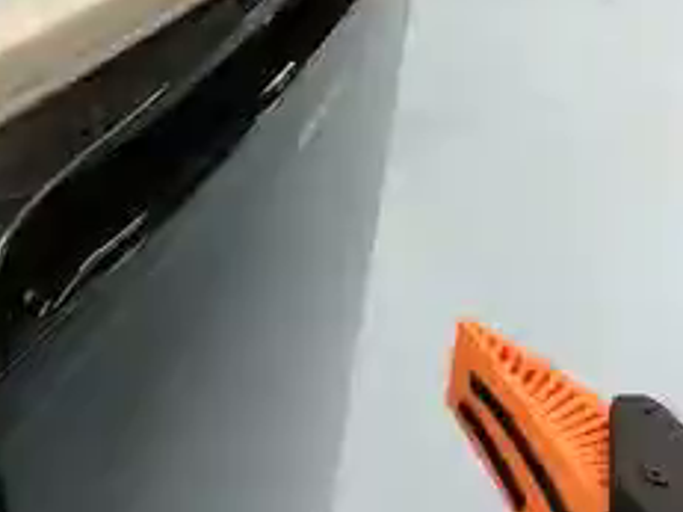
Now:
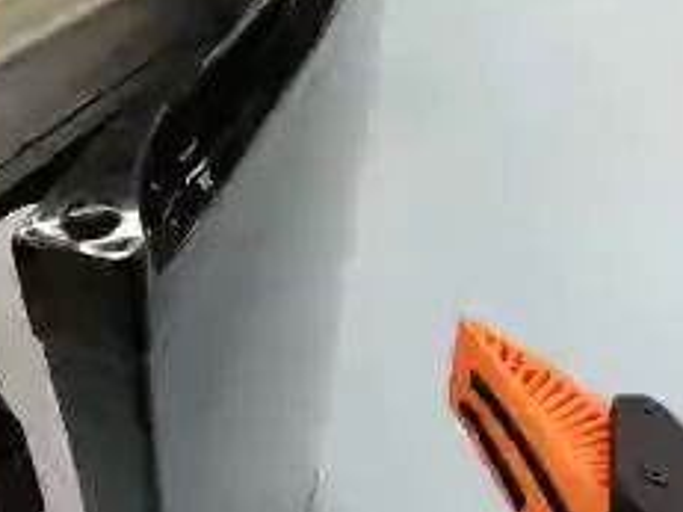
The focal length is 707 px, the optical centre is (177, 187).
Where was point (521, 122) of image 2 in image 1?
[538, 147]
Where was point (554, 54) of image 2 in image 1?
[570, 76]
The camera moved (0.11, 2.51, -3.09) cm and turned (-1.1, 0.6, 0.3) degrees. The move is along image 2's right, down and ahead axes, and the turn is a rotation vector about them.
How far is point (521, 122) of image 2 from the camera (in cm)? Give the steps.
Match in image 1: (538, 147)
Lens distortion: small
With the camera's turn undone = (538, 147) rotated by (1.1, -0.6, -0.3) degrees = (529, 132)
Parallax in y = 132 - 122 = 10 px
Pixels from centre = 132 - 187 = -55 px
Depth = (focal length * move down - pixels from centre * move ahead) / parallax = (707 * 2.51 - (-55) * (-3.09)) / 10 = (1774.57 - 169.95) / 10 = 1604.62 / 10 = 160.5 cm
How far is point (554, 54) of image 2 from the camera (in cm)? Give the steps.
Match in image 1: (570, 76)
Lens distortion: small
With the camera's turn undone = (570, 76) rotated by (1.1, -0.6, -0.3) degrees = (561, 61)
Parallax in x = 561 - 554 = 7 px, too small to triangulate
Estimated depth ≈ 190.0 cm
